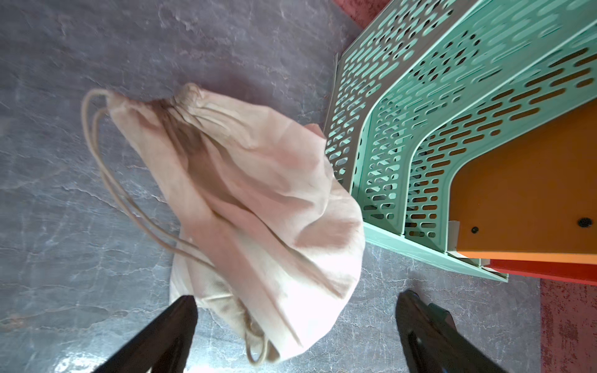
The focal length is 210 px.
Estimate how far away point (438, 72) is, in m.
0.259
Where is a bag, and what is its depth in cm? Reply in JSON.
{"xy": [268, 250], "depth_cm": 11.9}
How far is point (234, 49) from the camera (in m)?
0.267
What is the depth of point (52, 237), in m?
0.175
